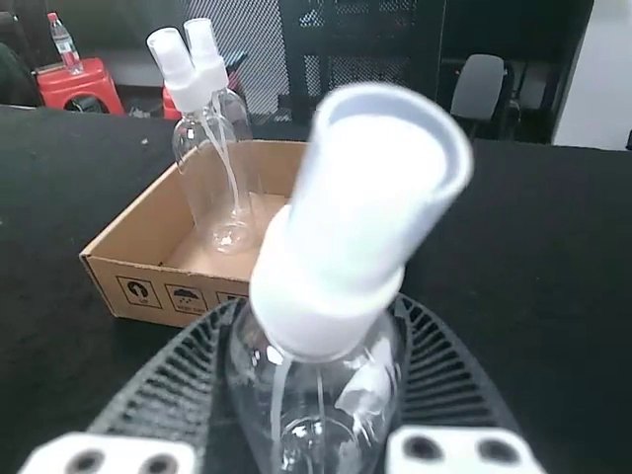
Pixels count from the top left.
Is pixel <198, 111> less than 10 cm away from where the picture was taken?
Answer:
no
Is the cardboard box at <129, 268> less than 20 cm away from where the picture was taken?
Answer:
no
Is pixel <17, 136> less than 120 cm away from where the picture was taken?
Answer:
yes
Is pixel <282, 336> less than 18 cm away from where the picture was taken?
Answer:
yes
Is pixel <84, 388> less than 60 cm away from where the picture was taken?
Answer:
yes
Is pixel <121, 298> less than 55 cm away from where the picture was taken?
Answer:
yes
